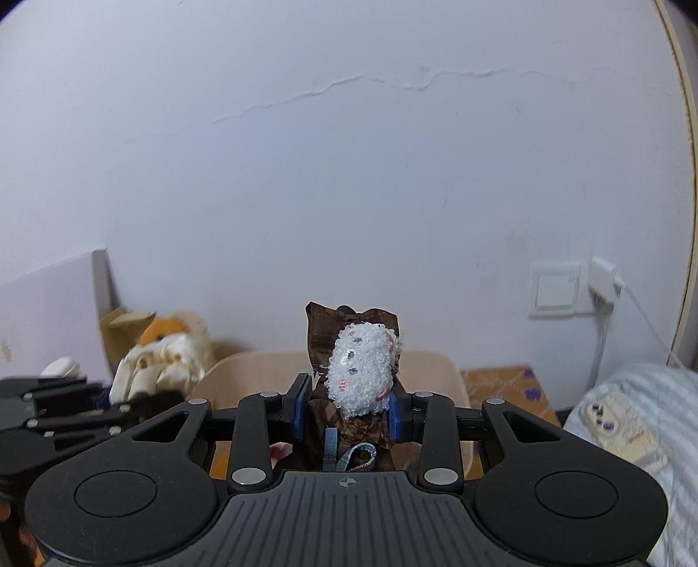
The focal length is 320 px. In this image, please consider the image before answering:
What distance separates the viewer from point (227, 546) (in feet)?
0.125

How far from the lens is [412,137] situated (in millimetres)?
397

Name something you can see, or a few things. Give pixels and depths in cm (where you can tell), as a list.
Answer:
- plugged charger (604, 273): 37.0 cm
- brown fabric (323, 336): 14.3 cm
- wall switch (556, 288): 43.6 cm
- plush toy (164, 332): 42.7 cm
- cream scrunchie (153, 371): 17.7 cm
- blanket (646, 415)

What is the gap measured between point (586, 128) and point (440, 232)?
0.299m

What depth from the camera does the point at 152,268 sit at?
1.775 feet

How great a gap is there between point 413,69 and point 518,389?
493 mm

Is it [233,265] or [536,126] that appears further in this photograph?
[233,265]

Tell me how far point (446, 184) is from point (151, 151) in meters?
0.494

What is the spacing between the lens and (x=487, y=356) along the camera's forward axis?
1.647ft

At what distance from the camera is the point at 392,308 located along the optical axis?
49.7cm

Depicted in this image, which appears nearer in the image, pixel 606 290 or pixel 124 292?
pixel 606 290

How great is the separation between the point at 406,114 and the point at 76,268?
69.9 centimetres

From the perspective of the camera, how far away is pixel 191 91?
40.5 centimetres

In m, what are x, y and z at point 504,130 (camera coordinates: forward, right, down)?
(0.368, 0.220, -0.244)

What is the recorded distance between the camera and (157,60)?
1.254 ft

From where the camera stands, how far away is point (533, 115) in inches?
13.72

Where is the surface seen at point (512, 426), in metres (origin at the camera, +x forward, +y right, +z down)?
(0.080, 0.047, 0.034)

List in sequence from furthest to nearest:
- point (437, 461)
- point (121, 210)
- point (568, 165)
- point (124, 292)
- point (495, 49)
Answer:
point (124, 292) > point (121, 210) > point (568, 165) > point (495, 49) > point (437, 461)
